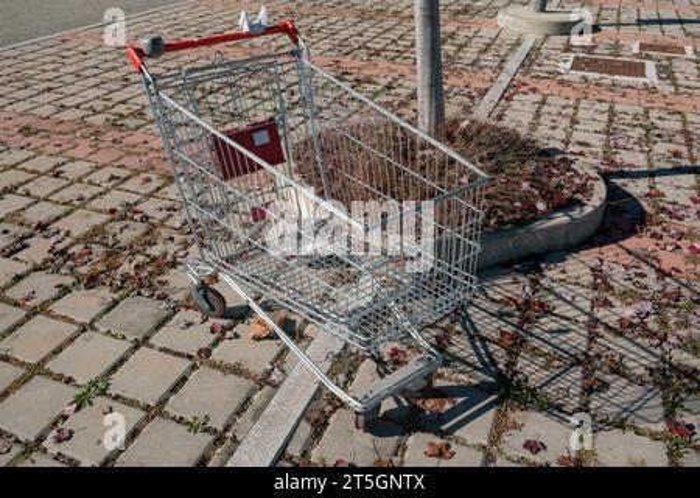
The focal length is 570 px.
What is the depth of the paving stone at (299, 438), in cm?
347.7
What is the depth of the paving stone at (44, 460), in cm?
335.2
